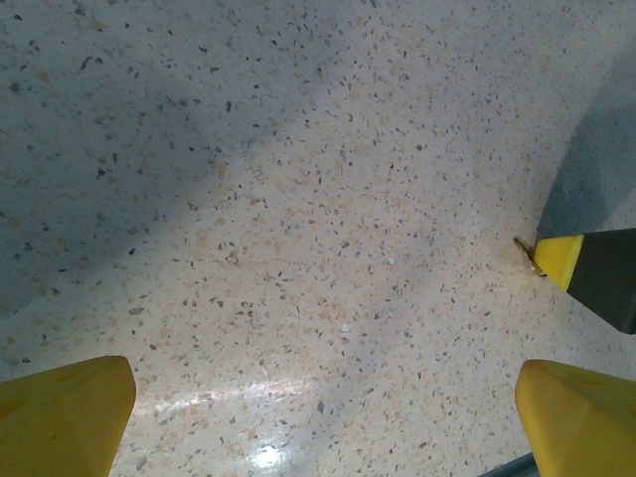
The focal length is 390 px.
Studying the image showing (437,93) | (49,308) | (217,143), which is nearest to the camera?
(49,308)

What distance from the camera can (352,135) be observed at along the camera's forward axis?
18.0 centimetres

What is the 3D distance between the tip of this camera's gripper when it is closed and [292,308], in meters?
0.072

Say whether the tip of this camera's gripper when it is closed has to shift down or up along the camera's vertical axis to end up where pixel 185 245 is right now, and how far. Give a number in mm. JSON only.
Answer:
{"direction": "up", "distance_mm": 31}

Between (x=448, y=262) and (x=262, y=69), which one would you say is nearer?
(x=262, y=69)

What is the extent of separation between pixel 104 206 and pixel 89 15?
6.2 cm

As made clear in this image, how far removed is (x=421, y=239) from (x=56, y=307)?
0.533ft

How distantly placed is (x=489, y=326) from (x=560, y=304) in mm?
88

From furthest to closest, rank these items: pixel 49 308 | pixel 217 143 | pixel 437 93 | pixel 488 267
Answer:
1. pixel 488 267
2. pixel 437 93
3. pixel 217 143
4. pixel 49 308

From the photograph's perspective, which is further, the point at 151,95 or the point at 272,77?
the point at 272,77

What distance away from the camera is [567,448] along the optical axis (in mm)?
74

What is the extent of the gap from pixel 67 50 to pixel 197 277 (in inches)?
3.32

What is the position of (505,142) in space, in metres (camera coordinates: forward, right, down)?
(0.246, 0.120, -0.061)

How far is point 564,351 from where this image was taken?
287 mm

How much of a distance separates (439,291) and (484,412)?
0.286 ft

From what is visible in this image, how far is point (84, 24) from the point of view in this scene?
123 mm

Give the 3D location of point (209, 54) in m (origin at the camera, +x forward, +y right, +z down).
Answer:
(0.145, -0.041, -0.069)

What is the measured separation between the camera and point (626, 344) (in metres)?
0.347

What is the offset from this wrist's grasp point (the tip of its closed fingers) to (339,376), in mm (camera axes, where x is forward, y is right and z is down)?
(83, 8, 29)

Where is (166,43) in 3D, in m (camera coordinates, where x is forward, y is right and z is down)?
(0.136, -0.054, -0.069)

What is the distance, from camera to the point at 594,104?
1.035ft

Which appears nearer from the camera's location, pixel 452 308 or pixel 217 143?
pixel 217 143

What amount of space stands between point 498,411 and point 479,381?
0.030m

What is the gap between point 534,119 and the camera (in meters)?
0.265

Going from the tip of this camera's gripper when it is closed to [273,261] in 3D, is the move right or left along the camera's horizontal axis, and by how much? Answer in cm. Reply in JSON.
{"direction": "left", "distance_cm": 1.9}

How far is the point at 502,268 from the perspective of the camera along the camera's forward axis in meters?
0.244

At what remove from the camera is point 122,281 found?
12.9 centimetres
